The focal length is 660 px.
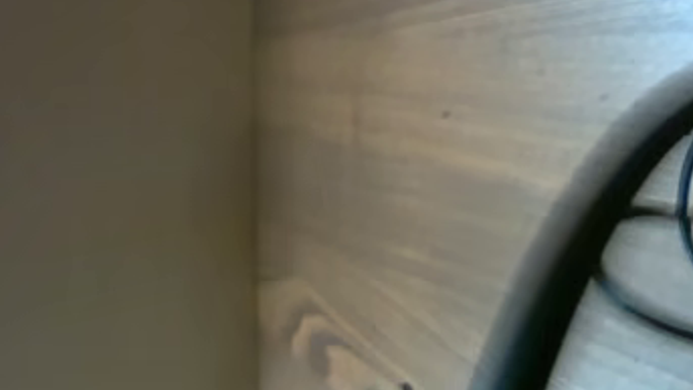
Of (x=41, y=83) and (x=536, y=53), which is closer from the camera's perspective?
(x=536, y=53)

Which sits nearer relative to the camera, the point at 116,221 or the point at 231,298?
the point at 116,221

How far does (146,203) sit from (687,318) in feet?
2.07

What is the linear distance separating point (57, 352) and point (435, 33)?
573mm

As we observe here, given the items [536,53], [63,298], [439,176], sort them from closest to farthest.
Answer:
1. [536,53]
2. [439,176]
3. [63,298]

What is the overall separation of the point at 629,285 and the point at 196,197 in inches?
22.87

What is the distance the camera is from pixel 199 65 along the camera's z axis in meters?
0.80

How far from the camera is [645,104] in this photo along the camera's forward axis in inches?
13.28

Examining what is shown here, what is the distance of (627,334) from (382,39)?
12.70 inches

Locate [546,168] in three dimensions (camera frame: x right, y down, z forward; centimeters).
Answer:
(12.9, -1.7, 40.7)

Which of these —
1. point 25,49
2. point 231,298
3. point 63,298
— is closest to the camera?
point 25,49

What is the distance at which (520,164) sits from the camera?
42.8 cm

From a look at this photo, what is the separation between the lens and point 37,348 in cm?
77.8

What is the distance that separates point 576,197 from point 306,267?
1.339 feet

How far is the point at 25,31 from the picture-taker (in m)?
0.72

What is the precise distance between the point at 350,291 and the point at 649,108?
384mm

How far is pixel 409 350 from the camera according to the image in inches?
22.39

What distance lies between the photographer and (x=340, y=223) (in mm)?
660

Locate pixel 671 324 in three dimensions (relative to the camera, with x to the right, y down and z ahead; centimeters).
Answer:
(17.6, 7.0, 33.4)

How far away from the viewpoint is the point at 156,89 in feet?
2.57

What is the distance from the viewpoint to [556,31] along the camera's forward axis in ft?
1.28

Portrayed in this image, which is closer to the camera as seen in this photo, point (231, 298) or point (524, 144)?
point (524, 144)

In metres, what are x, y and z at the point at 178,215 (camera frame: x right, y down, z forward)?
(-0.197, 0.024, 0.820)
